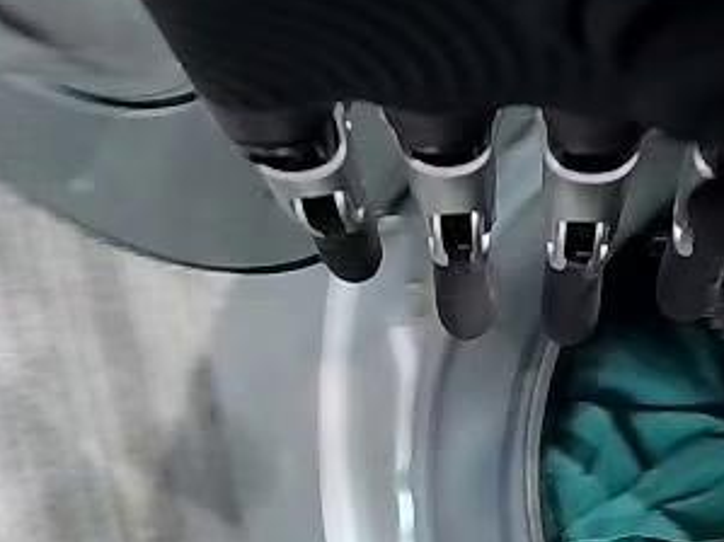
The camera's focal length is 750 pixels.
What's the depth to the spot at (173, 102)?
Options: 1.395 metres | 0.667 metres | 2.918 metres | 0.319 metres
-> 0.319 metres
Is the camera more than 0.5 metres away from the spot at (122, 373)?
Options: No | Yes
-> Yes
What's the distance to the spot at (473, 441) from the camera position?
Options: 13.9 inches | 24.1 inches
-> 13.9 inches
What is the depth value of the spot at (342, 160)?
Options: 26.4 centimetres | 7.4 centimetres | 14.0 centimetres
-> 14.0 centimetres
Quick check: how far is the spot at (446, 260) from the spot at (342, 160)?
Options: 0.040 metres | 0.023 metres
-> 0.040 metres
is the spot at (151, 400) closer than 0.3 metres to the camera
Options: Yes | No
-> No
